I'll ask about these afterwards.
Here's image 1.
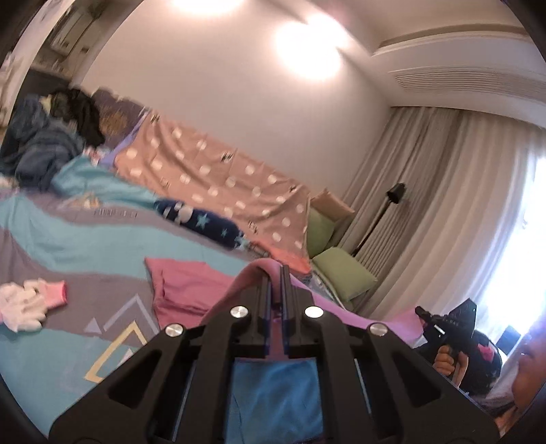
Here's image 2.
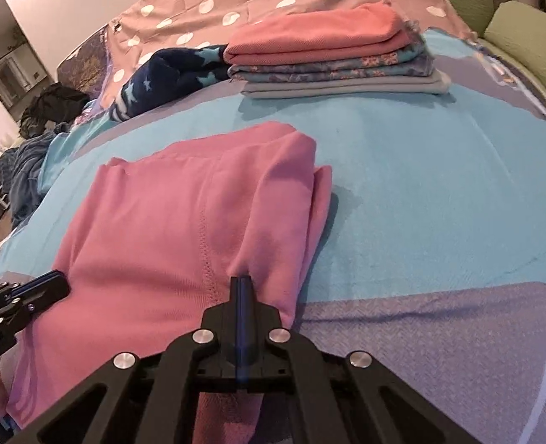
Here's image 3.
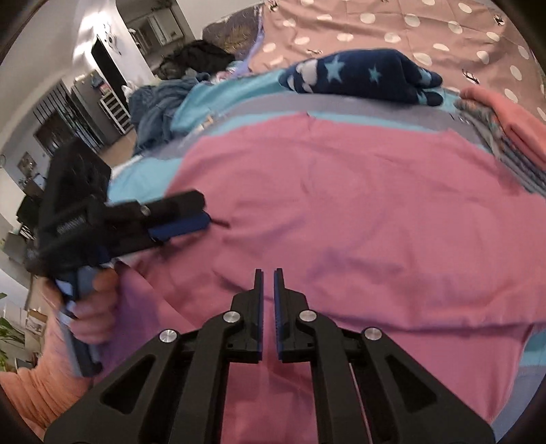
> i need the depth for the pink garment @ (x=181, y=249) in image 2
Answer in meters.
Estimated at 0.14 m.
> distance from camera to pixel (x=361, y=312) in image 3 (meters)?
Pixel (x=361, y=312) in image 3 sits about 0.12 m away.
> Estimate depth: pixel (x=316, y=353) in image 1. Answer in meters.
About 0.07 m.
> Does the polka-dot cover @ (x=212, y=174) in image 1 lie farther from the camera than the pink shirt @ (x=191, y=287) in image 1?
yes
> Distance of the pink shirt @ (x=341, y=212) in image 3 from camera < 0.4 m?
yes
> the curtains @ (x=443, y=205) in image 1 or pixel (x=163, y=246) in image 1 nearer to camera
It looks like pixel (x=163, y=246) in image 1 is nearer.
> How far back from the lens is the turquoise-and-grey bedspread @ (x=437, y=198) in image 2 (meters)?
The depth is 0.13 m.
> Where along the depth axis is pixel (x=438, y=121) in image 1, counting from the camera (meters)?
It's about 1.35 m away.
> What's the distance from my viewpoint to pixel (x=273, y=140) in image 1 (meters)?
Estimated at 1.65 m.
